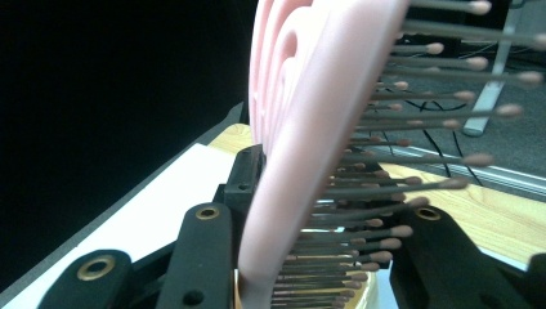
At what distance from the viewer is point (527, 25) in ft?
3.701

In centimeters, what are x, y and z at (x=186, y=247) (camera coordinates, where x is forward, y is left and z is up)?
(6.1, 1.9, -2.0)

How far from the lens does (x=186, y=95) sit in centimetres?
118.2

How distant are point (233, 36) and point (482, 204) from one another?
1.222m

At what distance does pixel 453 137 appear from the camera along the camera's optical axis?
1.186 meters

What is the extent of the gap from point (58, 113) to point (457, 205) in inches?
40.31

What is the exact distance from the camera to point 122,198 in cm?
109.2

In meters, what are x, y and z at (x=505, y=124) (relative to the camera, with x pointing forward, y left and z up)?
(1.163, -0.976, 0.124)

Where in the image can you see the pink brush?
[303, 129]

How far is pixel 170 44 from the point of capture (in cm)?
105.0

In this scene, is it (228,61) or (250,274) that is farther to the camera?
(228,61)

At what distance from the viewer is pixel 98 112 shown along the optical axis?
3.044 ft

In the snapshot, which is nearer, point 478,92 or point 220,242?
point 220,242

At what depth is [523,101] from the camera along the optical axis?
1.234 meters

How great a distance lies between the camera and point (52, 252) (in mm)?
952

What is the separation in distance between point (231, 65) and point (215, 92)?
152mm

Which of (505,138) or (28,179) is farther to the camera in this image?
(505,138)

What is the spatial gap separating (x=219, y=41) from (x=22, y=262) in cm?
107.4
